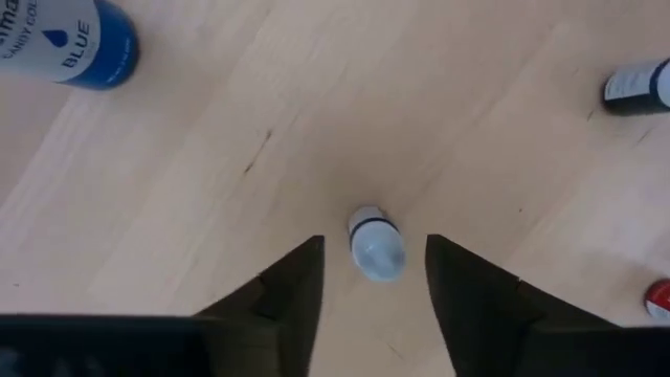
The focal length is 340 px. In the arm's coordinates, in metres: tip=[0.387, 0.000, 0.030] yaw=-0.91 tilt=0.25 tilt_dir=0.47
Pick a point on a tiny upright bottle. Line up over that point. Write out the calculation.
Tiny upright bottle: at (376, 242)
Where the gripper would land: (369, 251)
Offset right in the image ≈ 0.002 m
Offset up in the image ≈ 0.003 m
Image right, in the arm's axes = (cos(yaw), sin(yaw)) = (cos(-0.91), sin(-0.91)) = (0.614, -0.790)
Image up, in the arm's axes = (-sin(yaw), cos(yaw)) = (0.790, 0.614)
Move = offset right × image right + offset up × image up = 0.002 × (0.614, -0.790) + 0.003 × (0.790, 0.614) = (0.004, 0.000) m
New position = tip + move = (0.387, 0.000) + (0.004, 0.000) = (0.391, 0.000) m
Length of the move = √(0.004² + 0.000²) = 0.004 m
Lined up before moving (within 0.02 m)? 0.004 < 0.02, so yes
